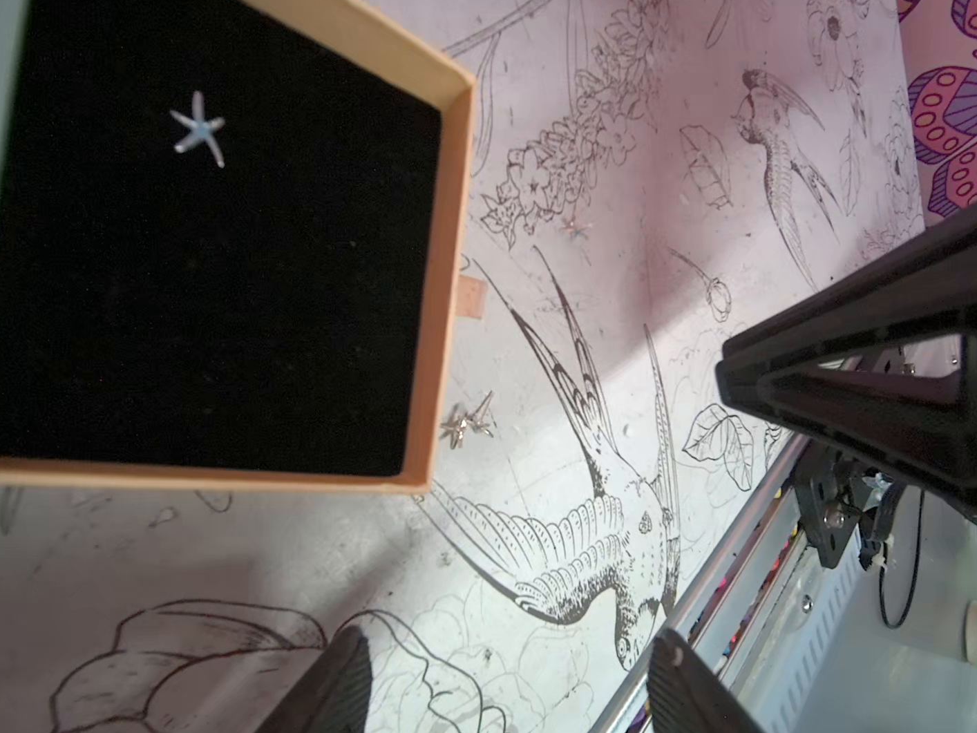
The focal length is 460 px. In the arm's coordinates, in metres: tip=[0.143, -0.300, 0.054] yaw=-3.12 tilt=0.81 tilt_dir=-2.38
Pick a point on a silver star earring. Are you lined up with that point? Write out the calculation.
Silver star earring: at (201, 126)
Where the gripper would land if lowered straight down: (413, 589)
Offset right in the image ≈ -0.053 m
Offset up in the image ≈ 0.094 m
Image right, in the arm's axes = (cos(yaw), sin(yaw)) = (cos(-3.12), sin(-3.12)) = (-1.000, -0.022)
Image up, in the arm's axes = (-sin(yaw), cos(yaw)) = (0.022, -1.000)
Move = offset right * image right + offset up * image up = -0.053 * (-1.000, -0.022) + 0.094 * (0.022, -1.000) = (0.055, -0.093) m
Target = tip + move = (0.143, -0.300) + (0.055, -0.093) = (0.198, -0.393) m
Distance to move = sqrt(0.055^2 + (-0.093)^2) = 0.108 m
Lined up (within 0.02 m)? 0.108 >= 0.02, so no
